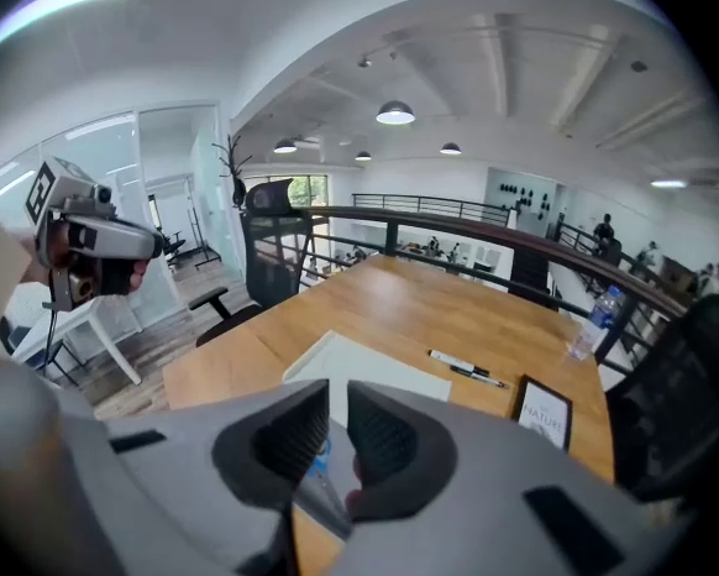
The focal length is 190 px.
how far away is the surface at (496, 314) from the camera in this shot Answer: 22.0 inches
how far away is the surface at (239, 258) from the camera in this shot Answer: 81.3 inches
how far away is the surface at (335, 401) from the camera in this shot Answer: 10.1 inches
how far away is the surface at (279, 305) from the camera in this shot Answer: 23.1 inches
